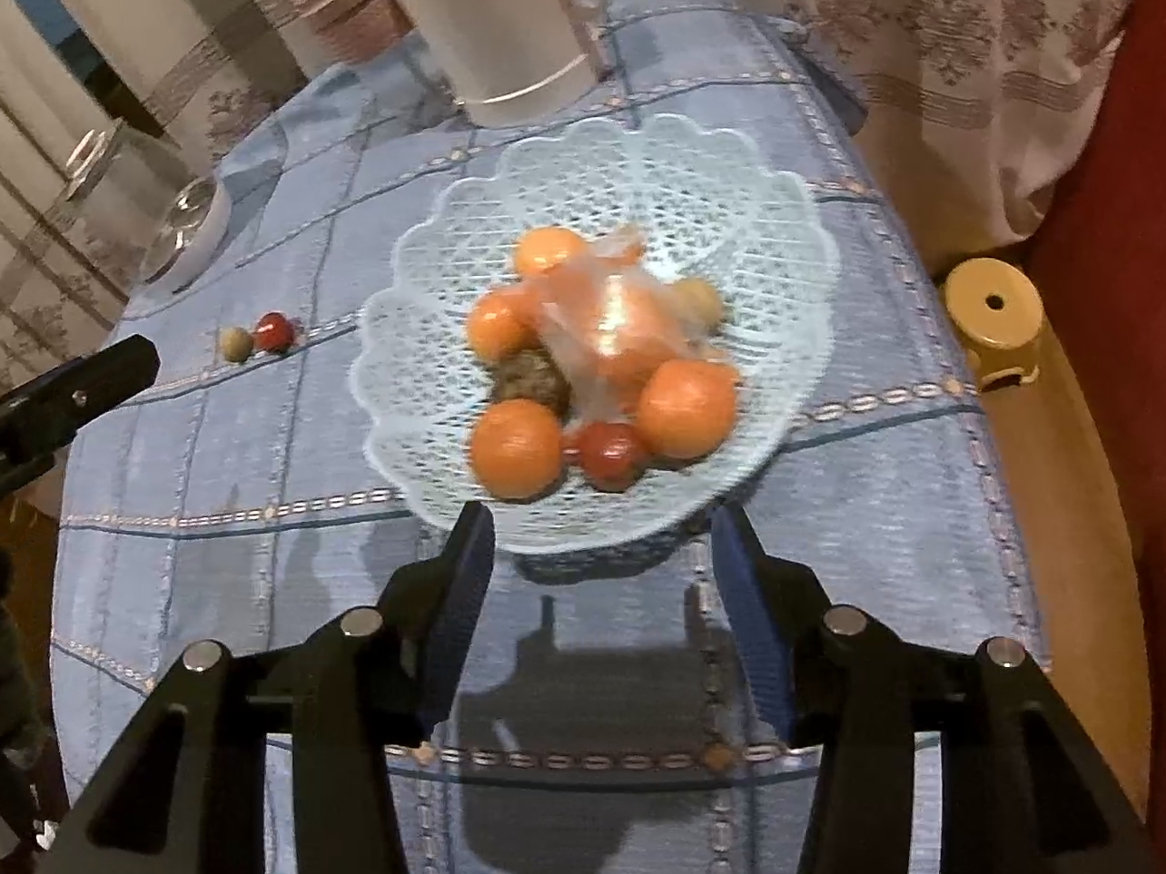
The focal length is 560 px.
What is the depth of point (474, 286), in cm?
29.7
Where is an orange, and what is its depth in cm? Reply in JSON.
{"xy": [515, 446], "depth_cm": 20.8}
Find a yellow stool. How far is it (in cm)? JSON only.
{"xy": [994, 308], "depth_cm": 78.9}
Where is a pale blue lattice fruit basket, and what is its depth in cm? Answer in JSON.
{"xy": [732, 221], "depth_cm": 25.7}
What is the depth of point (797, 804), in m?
0.15
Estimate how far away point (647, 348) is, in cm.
21.8
